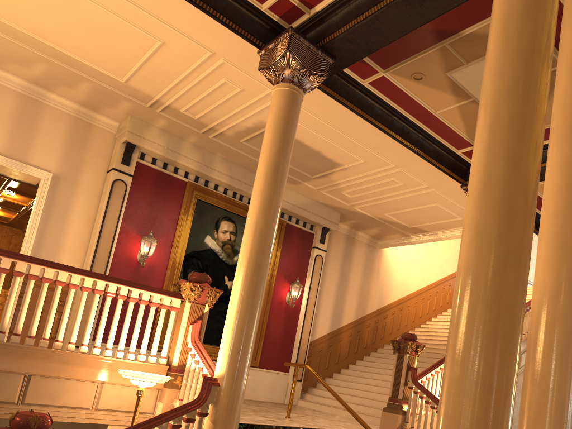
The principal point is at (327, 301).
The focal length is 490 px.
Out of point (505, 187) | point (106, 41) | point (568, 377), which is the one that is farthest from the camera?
point (106, 41)

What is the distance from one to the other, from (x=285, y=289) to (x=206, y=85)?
5123 mm

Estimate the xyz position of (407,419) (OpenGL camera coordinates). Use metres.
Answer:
(1.49, -2.08, -8.51)

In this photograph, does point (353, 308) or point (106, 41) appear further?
point (353, 308)

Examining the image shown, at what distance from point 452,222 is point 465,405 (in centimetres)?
981

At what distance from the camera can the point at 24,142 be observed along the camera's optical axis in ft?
26.9

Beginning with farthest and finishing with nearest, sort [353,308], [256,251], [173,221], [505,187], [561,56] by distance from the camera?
1. [353,308]
2. [173,221]
3. [256,251]
4. [561,56]
5. [505,187]

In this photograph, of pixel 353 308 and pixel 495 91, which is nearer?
pixel 495 91

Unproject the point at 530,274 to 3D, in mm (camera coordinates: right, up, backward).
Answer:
(8378, 1078, -19771)

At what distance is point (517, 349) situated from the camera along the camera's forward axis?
91.0 inches

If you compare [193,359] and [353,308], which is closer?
[193,359]

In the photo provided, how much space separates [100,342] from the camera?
5.38 m

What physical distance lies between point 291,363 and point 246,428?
6.21ft

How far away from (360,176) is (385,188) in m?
0.71

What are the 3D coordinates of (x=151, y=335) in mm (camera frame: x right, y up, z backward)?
(-3327, -663, -9357)

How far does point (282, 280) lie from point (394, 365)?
150 inches

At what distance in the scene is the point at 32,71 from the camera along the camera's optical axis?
782 centimetres

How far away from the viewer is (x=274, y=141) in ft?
17.5

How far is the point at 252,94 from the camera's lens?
7451 millimetres

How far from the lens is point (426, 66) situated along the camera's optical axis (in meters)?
6.00

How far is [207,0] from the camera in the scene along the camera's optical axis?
17.2ft

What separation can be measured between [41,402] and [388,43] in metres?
5.25

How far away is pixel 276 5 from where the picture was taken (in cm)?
541
